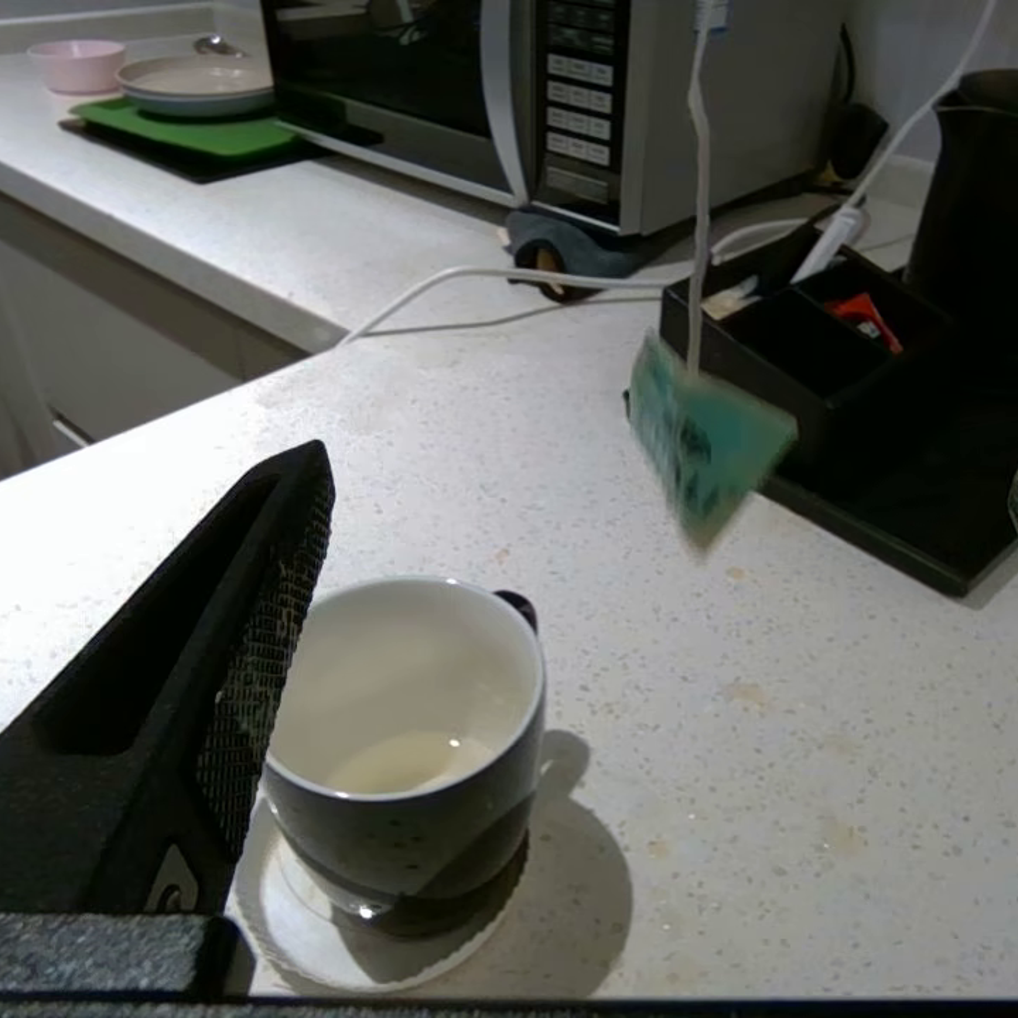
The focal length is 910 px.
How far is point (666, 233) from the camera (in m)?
0.77
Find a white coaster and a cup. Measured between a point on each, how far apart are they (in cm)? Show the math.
White coaster: pixel (318, 949), depth ≈ 29.8 cm
Cup: pixel (406, 737), depth ≈ 29.3 cm
Difference across the image ≈ 7.8 cm
Depth difference = 29.8 − 29.3 = 0.5 cm
Total distance = √(difference across the image² + depth difference²) = √(7.8² + 0.5²) = 7.8 cm
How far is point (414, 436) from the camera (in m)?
0.54
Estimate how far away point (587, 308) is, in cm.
70.1
